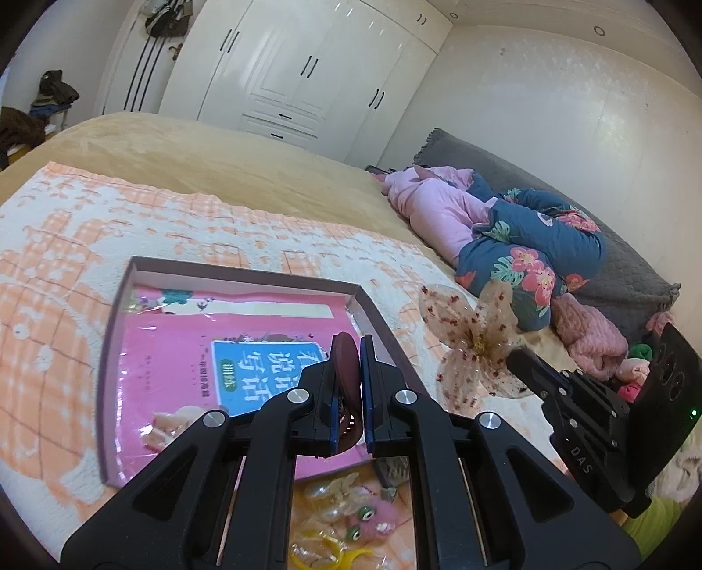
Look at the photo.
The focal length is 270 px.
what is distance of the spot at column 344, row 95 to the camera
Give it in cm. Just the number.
220.3
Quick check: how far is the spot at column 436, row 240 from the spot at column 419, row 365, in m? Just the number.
0.605
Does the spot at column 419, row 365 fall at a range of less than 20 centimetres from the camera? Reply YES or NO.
NO
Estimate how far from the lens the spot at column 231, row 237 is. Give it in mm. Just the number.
390
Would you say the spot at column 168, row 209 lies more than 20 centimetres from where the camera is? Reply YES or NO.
YES
